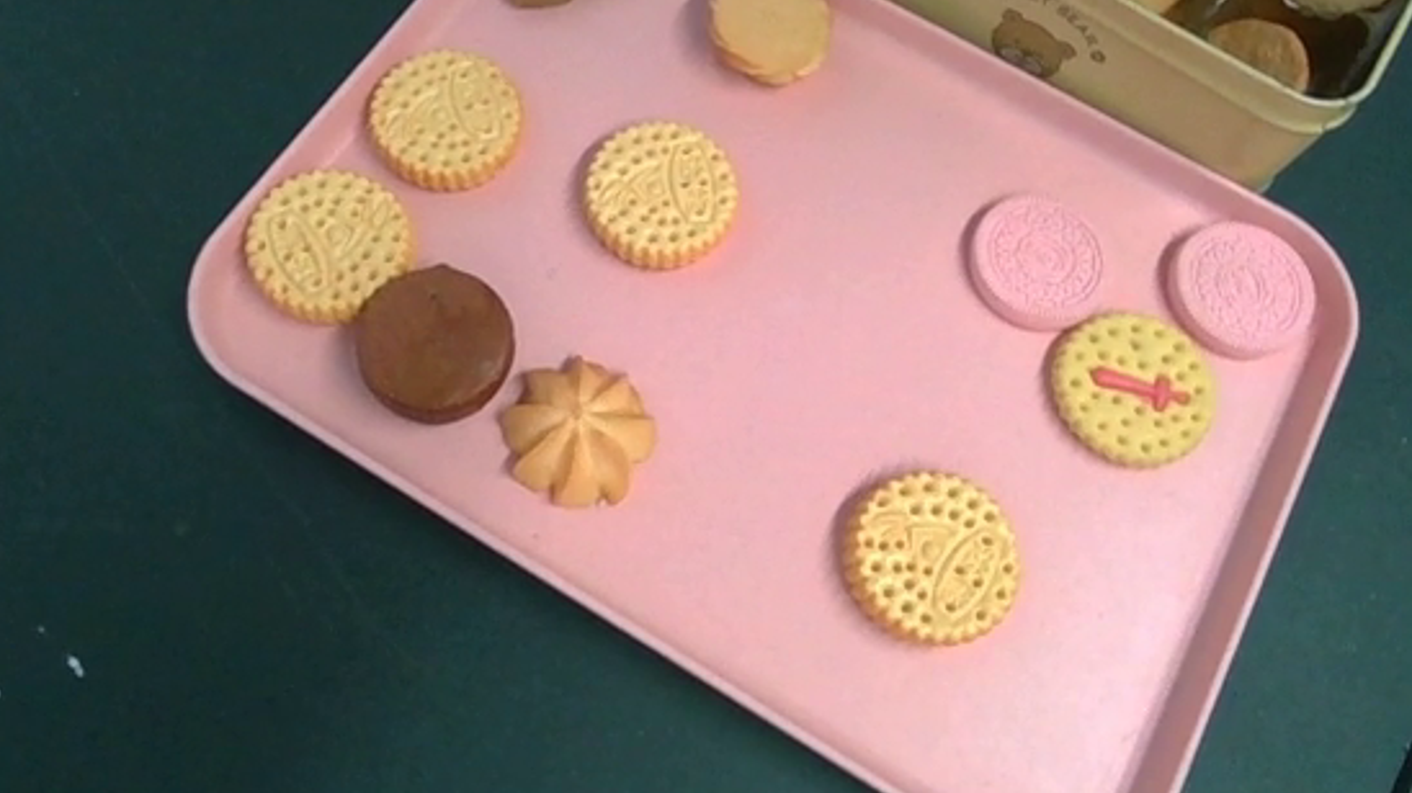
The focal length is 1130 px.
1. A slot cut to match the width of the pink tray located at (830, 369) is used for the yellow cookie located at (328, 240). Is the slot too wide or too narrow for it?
too wide
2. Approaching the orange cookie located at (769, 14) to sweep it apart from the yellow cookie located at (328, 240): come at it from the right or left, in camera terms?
left
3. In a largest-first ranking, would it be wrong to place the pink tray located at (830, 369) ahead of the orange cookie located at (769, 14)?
no
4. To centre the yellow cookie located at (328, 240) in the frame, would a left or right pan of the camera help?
left
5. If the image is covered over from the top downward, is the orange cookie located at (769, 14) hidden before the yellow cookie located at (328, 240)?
yes
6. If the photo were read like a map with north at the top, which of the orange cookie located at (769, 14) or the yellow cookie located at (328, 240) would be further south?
the yellow cookie
